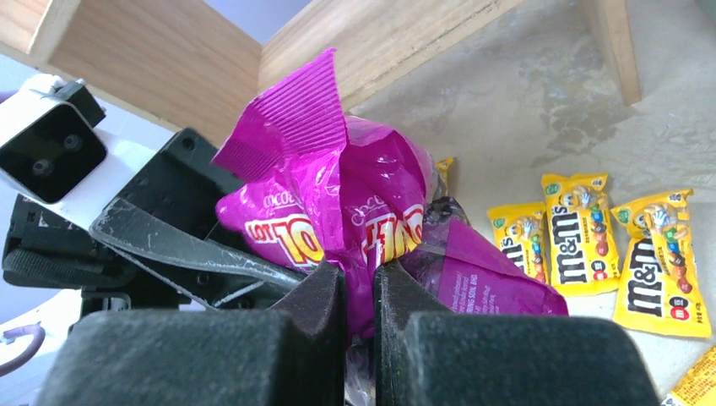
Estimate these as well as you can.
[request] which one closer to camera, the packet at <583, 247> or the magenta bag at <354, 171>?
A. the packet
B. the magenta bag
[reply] B
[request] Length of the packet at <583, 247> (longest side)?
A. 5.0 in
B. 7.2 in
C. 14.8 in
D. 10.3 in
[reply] A
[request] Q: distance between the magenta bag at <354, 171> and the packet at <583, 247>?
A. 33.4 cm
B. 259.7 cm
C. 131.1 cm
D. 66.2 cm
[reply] A
